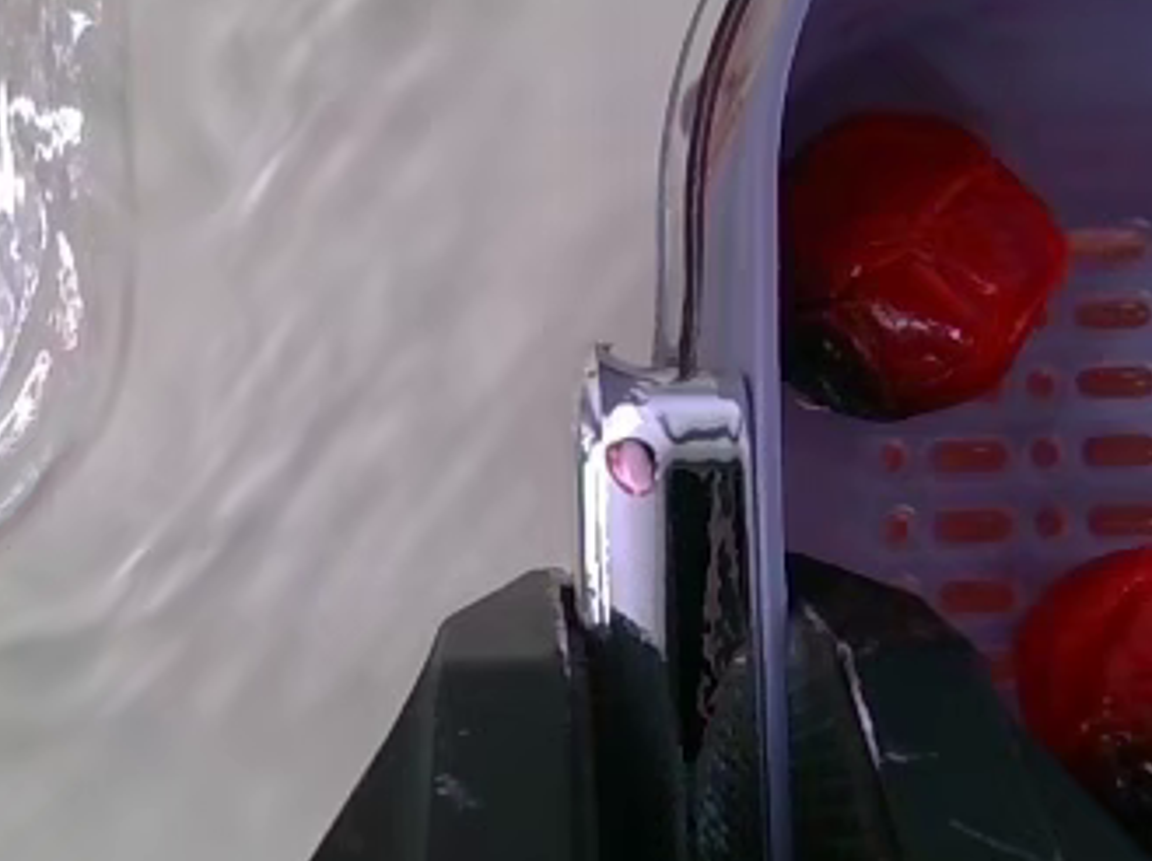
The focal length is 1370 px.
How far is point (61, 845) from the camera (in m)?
0.174
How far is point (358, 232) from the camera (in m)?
0.176
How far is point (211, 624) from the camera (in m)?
0.174
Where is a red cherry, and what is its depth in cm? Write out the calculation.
Location: (919, 250)
Edge pixels: (924, 117), (924, 411)
Span in pixels = 411 - 117 = 294 px
Real span ≈ 2.9 cm
Distance from the camera = focal length * real span / span in pixels = 1370 * 2.9 / 294 = 13.5 cm
